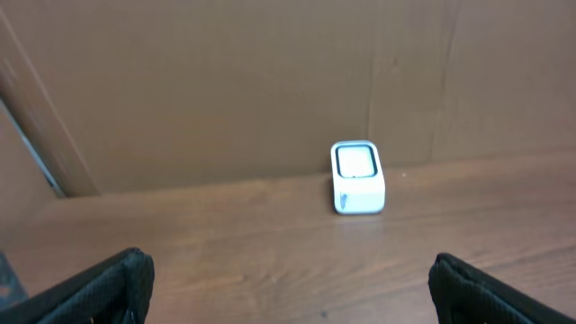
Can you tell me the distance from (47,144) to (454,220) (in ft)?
2.864

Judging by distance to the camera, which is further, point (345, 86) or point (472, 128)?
point (472, 128)

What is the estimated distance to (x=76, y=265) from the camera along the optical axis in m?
0.495

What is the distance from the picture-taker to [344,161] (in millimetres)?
558

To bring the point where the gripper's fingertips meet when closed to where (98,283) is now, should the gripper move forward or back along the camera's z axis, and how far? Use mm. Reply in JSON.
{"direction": "back", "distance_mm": 23}

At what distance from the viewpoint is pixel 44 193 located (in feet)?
2.329

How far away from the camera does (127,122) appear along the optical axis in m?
0.629

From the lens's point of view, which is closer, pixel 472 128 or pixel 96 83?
pixel 96 83

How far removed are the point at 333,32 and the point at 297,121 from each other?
0.183 metres

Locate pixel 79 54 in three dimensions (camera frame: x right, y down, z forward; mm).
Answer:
(-402, -208, 553)

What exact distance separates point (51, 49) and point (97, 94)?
105 millimetres

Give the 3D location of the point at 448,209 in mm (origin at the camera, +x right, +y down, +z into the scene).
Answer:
(292, 85, 534)

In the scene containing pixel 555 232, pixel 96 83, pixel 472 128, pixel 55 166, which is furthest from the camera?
pixel 55 166

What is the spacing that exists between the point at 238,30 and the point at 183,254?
1.331ft

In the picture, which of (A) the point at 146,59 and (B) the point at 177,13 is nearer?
(B) the point at 177,13

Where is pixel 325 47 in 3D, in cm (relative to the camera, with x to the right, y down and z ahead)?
(6.5, -21.4, 53.7)

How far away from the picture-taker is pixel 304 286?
1.391 feet

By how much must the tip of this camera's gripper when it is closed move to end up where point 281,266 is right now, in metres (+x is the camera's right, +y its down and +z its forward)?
(-0.013, 0.129, 0.362)

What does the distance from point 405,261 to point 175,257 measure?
0.373 metres

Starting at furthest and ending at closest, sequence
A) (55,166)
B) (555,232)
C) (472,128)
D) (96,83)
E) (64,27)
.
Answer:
(55,166), (472,128), (96,83), (64,27), (555,232)

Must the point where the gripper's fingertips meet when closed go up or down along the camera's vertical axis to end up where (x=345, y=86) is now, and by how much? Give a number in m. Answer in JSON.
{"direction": "up", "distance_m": 0.184}

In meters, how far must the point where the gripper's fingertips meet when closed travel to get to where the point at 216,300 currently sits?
0.374

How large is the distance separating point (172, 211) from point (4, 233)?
0.335 m

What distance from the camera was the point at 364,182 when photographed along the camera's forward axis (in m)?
0.521

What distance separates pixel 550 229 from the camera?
0.474m

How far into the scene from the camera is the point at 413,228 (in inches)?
19.78

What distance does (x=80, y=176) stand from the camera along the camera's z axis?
71.1cm
